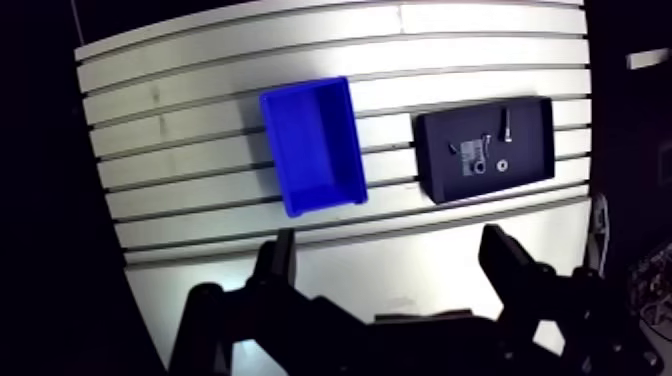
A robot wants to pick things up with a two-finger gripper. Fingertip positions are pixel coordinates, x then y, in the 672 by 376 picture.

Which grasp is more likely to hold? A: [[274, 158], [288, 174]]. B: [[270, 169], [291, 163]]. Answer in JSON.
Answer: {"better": "B", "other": "too_narrow"}

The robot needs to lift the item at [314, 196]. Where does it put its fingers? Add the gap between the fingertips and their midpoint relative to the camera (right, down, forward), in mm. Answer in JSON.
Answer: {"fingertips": [[332, 142], [370, 152]], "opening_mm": 49, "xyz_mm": [38, -55, 477]}

